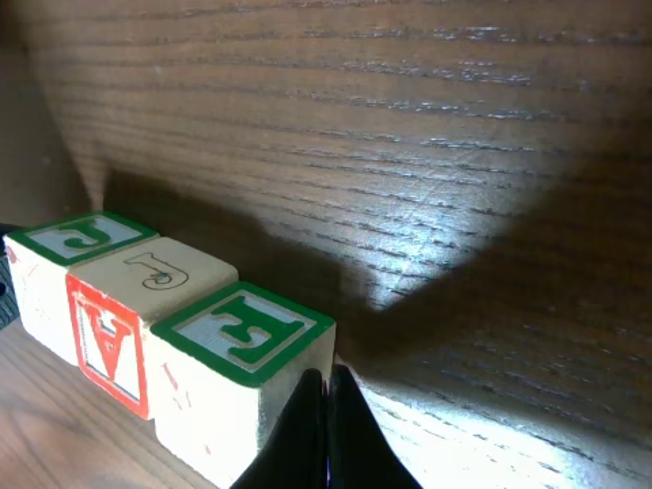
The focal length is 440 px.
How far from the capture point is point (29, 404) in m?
0.234

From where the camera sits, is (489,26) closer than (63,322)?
Yes

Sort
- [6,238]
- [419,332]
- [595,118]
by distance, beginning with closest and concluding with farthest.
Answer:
[595,118], [419,332], [6,238]

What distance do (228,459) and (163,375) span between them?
0.022 meters

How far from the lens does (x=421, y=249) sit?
3.32 inches

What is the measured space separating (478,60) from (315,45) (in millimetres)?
31

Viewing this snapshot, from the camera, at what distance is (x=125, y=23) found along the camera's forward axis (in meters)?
0.109

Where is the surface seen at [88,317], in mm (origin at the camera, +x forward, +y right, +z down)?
(101, -55, 17)

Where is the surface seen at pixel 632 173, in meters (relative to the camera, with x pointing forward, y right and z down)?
(0.063, 0.044, -0.010)

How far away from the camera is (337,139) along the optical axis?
0.285 feet

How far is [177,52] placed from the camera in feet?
0.337

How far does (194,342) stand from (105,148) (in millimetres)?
74

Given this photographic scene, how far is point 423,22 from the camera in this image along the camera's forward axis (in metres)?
0.072

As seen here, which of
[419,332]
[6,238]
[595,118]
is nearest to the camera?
[595,118]

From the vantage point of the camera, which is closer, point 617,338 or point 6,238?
point 617,338

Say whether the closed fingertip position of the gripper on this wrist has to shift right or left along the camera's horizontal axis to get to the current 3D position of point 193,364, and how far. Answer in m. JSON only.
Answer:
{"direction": "left", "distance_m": 0.023}

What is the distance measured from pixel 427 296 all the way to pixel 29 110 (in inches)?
5.72

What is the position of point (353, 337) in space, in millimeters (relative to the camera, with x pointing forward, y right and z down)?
(99, 6, 21)

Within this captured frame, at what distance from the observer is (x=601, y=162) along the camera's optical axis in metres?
0.065

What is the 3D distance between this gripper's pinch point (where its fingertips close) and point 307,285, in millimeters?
26

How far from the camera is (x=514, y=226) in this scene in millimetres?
74

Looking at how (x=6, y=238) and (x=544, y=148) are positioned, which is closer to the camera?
(x=544, y=148)

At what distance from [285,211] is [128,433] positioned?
136 mm

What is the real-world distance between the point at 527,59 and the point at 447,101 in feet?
0.043

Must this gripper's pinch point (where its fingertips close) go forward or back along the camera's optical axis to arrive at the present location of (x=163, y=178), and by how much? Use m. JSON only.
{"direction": "forward", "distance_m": 0.024}

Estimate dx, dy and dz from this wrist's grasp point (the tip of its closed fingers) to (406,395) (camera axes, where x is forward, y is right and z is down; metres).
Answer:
(0.001, 0.020, -0.001)

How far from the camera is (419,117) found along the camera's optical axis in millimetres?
77
